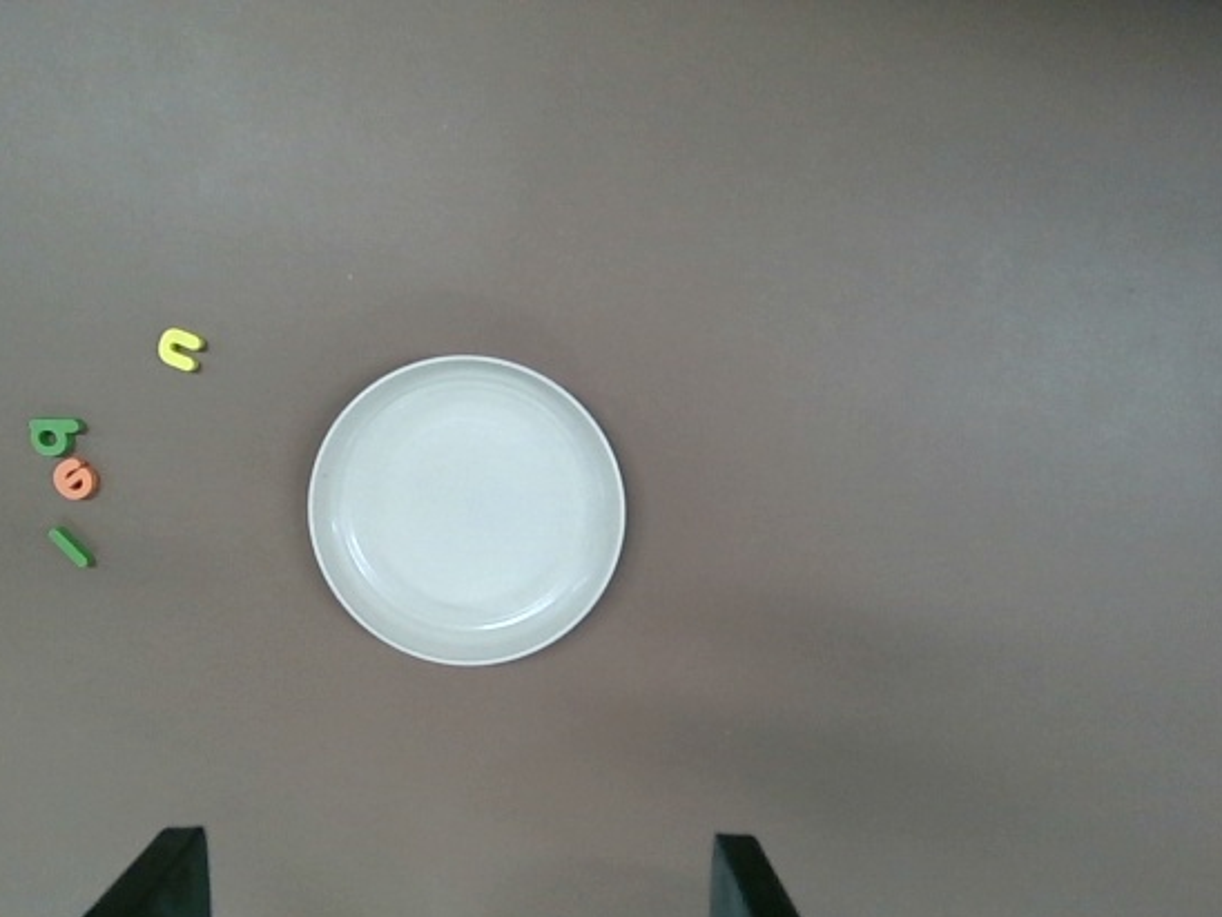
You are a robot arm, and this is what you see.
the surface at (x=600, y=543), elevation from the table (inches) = 0.6
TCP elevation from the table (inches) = 16.1
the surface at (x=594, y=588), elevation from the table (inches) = 0.8
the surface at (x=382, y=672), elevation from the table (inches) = 0.0
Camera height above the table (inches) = 21.8
